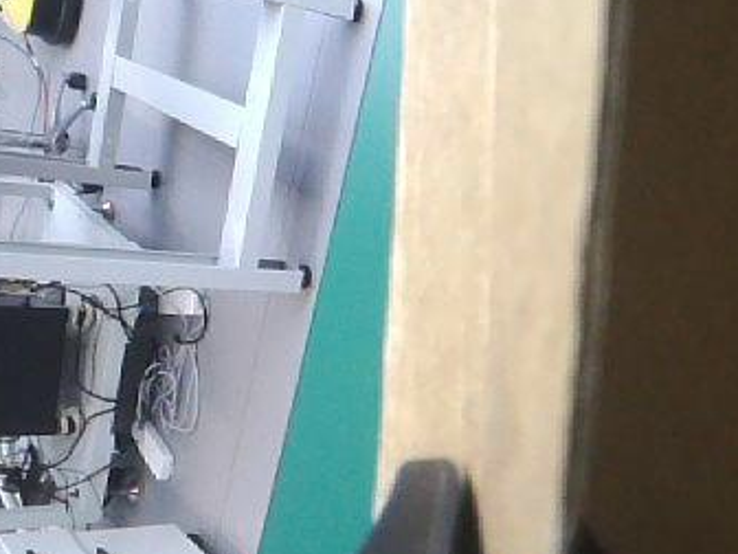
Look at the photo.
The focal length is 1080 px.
[INFO] point (203,163) depth from viewpoint (m): 2.43
[INFO] point (242,453) or point (260,143) farther away: point (242,453)
[INFO] point (165,181) depth (m): 2.58
